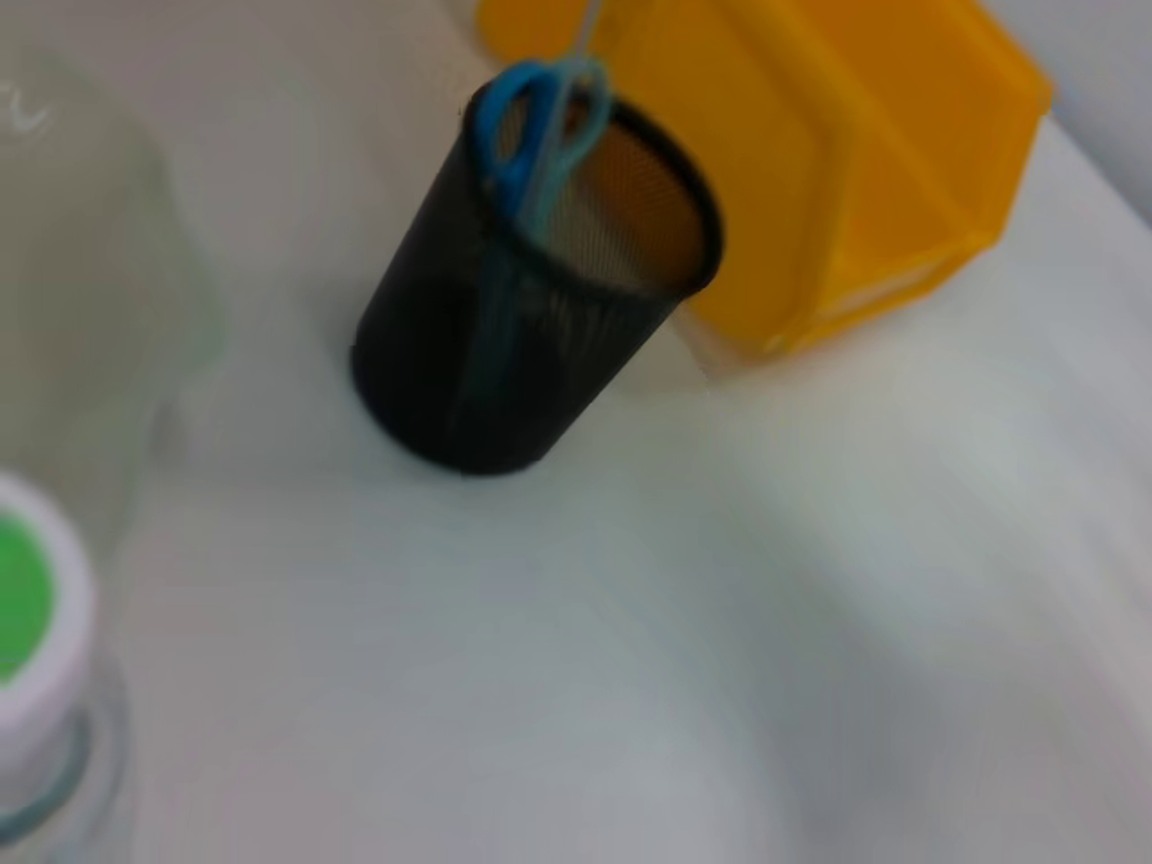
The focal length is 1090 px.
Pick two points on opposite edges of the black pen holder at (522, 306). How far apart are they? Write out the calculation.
Actual size ≈ 12.5 cm
Opposite edges: (452, 469), (633, 107)
Size in pixels = √((633 − 452)² + (469 − 107)²) = 405 px
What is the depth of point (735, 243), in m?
0.41
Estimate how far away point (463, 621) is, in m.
0.33
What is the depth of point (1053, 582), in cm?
46.3
